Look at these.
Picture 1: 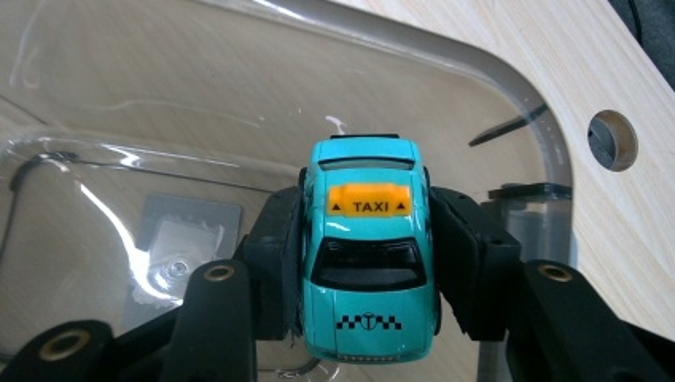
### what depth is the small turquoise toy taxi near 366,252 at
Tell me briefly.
Close to 8.2 cm.

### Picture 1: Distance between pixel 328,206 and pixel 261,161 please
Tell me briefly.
Straight line: 12.7 cm.

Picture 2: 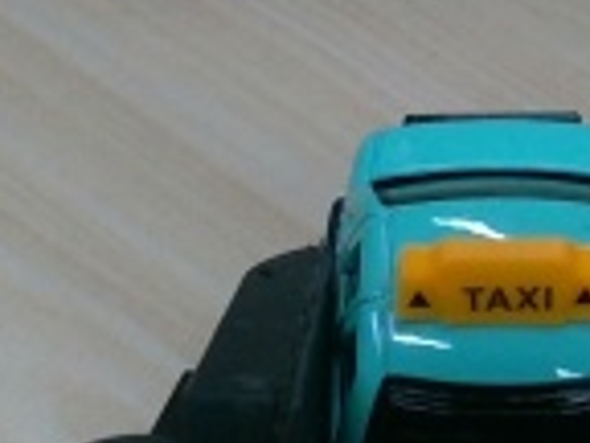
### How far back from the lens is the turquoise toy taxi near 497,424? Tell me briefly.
It's roughly 8.1 cm from the lens.

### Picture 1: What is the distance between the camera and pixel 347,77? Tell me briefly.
It's roughly 22.3 cm from the lens.

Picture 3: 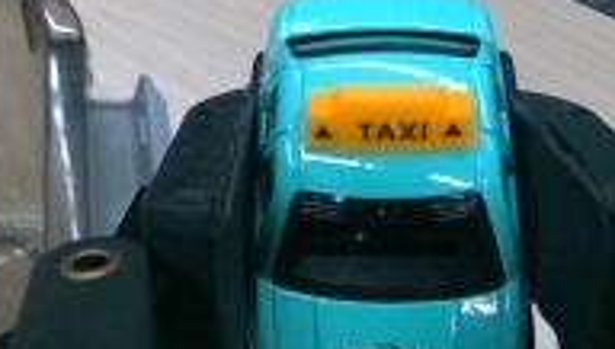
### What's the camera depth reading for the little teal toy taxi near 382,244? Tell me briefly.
About 8.5 cm from the camera.

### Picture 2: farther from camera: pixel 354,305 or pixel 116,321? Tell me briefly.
Pixel 116,321, it's more distant.

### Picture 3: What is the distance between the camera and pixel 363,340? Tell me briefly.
About 8.4 cm from the camera.

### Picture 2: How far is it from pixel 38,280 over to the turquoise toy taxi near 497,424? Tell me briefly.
Close to 8.9 cm.

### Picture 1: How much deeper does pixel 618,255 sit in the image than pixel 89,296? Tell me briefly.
Looks like 8.4 cm.

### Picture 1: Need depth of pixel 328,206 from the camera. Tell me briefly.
Close to 8.5 cm.

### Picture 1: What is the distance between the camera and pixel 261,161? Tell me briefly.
20.3 cm or so.

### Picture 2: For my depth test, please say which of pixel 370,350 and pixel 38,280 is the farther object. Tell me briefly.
Pixel 38,280, it's more distant.

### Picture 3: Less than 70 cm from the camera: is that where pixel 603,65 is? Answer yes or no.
Yes.

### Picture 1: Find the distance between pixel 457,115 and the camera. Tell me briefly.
Looks like 23.9 cm.

